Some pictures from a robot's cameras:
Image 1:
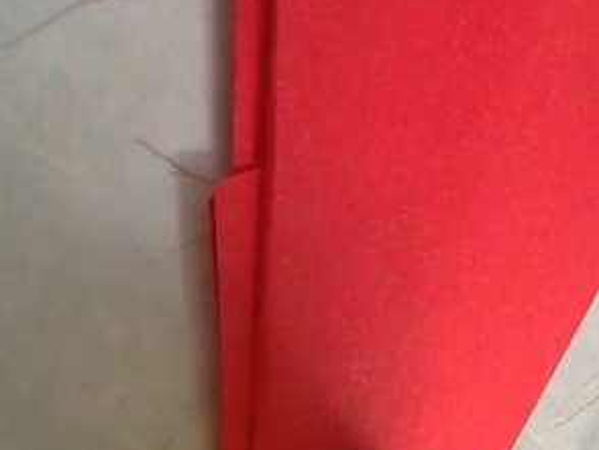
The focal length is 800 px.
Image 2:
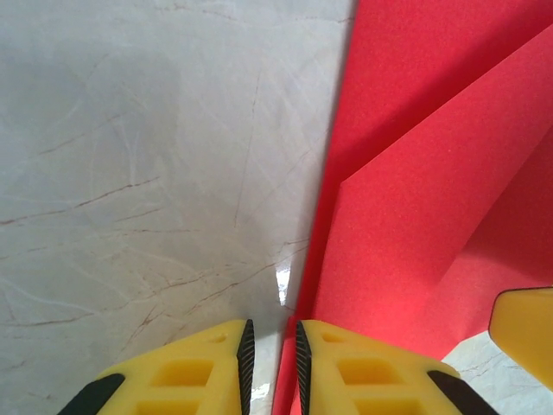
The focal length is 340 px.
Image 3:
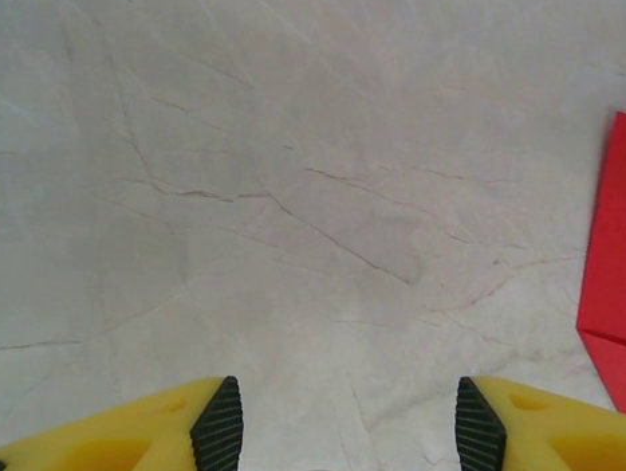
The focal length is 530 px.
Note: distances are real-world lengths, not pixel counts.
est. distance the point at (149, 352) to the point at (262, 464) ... 5.1 cm
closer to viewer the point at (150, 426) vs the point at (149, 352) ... The point at (150, 426)
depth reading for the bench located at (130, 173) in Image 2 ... 7.0 cm
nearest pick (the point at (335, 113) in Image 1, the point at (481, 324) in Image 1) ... The point at (335, 113) in Image 1
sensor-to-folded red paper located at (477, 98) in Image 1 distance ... 8.9 cm
